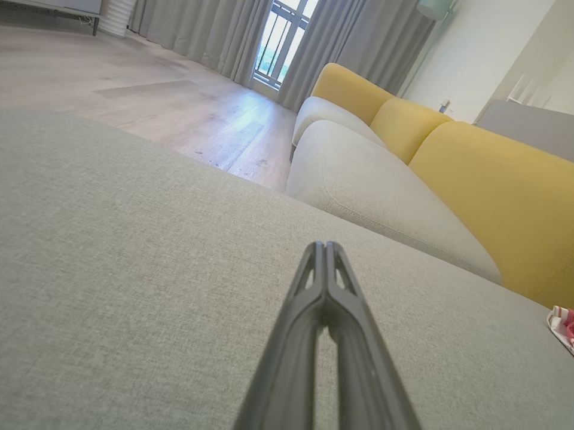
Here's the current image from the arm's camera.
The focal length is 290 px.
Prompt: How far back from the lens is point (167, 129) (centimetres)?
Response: 145.1 cm

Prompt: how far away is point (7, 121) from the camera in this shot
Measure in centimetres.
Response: 32.3 cm

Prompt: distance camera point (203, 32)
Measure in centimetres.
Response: 327.7 cm

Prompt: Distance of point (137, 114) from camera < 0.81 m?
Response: no

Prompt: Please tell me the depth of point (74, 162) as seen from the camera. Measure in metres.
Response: 0.295 m

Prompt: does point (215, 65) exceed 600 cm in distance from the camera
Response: no

